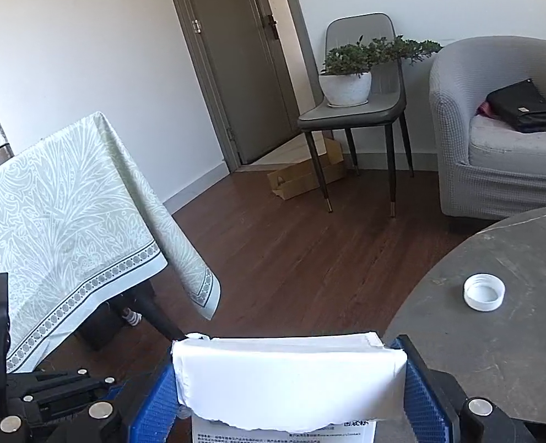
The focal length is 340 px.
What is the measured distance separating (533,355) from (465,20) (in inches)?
59.32

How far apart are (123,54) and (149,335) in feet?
5.164

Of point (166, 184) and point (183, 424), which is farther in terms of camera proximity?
point (166, 184)

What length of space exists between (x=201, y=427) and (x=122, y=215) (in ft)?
1.473

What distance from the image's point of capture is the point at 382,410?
91 millimetres

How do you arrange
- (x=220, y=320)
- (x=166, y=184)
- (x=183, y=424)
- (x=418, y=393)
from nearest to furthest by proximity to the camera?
(x=418, y=393)
(x=183, y=424)
(x=220, y=320)
(x=166, y=184)

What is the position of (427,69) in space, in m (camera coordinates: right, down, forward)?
(0.681, -0.701, 1.300)

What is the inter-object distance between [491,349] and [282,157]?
90.18 inches

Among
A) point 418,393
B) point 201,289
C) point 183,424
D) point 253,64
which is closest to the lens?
point 418,393

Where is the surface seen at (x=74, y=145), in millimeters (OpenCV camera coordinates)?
(-305, -122, 446)

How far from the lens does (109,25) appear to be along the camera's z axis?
61.28 inches

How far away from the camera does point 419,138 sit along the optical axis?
151.4 centimetres

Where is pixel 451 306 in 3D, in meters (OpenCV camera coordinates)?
(0.128, 0.059, 0.212)

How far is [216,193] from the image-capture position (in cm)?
213.4

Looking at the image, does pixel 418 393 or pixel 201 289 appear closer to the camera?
pixel 418 393

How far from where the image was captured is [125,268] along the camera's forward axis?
20.23 inches

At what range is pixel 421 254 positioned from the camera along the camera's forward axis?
1.055 metres

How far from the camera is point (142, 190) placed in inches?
21.00

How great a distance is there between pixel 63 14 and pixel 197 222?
146.5 cm

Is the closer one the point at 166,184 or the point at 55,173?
the point at 55,173

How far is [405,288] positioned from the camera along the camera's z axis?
94.7 centimetres

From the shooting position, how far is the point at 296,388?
0.309 feet

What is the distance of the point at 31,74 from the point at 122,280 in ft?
4.999
